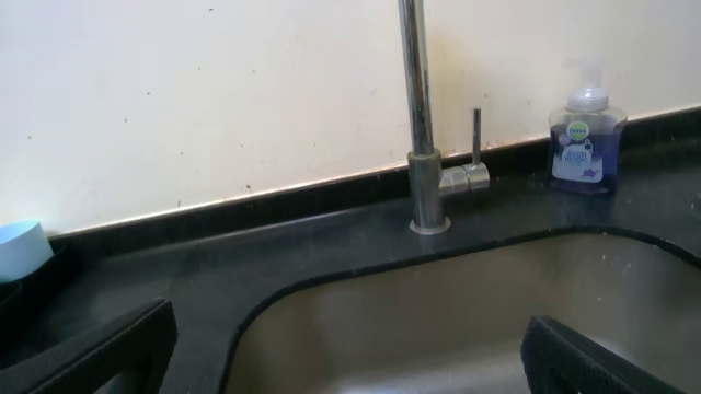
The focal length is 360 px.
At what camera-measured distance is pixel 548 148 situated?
0.523 m

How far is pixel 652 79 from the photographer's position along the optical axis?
51.9 cm

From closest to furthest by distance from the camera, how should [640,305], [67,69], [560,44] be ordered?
[640,305], [67,69], [560,44]

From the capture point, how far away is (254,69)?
45.4cm

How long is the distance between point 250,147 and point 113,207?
214mm

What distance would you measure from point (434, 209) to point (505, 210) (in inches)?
3.78

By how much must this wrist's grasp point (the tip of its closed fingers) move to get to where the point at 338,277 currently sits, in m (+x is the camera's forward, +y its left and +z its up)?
(0.290, 0.011, -0.053)

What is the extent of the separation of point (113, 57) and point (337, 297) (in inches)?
15.53

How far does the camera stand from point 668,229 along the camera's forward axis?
1.192ft

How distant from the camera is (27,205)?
19.24 inches

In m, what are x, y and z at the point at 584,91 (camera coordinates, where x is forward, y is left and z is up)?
(0.445, -0.294, 0.137)

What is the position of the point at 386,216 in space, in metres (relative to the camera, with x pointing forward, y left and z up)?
(0.484, -0.050, -0.021)

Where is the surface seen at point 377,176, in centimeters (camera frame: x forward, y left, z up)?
(50.6, -4.0, 3.4)

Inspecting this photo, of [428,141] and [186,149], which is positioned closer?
[428,141]

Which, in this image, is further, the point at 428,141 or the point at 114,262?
the point at 114,262

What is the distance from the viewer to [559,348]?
0.266ft

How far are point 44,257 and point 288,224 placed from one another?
0.313 meters

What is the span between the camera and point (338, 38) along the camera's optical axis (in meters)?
0.450

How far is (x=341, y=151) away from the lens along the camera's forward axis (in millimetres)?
505

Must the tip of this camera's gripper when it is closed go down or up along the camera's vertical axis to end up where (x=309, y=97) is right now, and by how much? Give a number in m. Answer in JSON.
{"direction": "up", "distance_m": 0.166}

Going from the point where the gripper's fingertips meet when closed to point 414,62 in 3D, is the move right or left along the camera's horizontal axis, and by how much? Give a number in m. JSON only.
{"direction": "right", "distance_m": 0.066}

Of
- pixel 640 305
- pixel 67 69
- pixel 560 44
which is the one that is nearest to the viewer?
pixel 640 305

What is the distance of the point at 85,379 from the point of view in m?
0.065

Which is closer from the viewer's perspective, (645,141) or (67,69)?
(67,69)

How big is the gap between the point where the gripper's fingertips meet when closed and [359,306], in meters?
0.313

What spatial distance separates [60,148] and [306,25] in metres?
0.357

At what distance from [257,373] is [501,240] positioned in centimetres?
28.6
